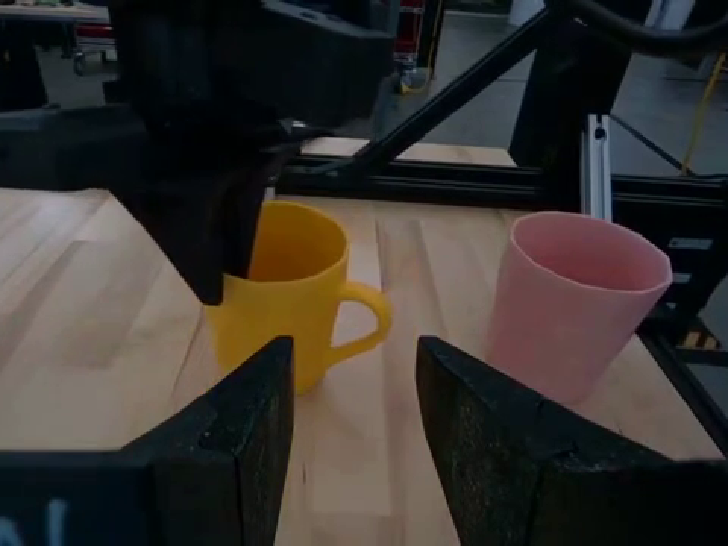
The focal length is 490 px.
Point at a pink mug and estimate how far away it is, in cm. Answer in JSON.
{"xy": [590, 252], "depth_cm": 32.0}
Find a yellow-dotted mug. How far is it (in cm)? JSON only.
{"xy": [282, 302], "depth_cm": 25.4}
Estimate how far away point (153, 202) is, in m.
0.210
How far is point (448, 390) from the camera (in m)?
0.087
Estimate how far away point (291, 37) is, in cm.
17.1
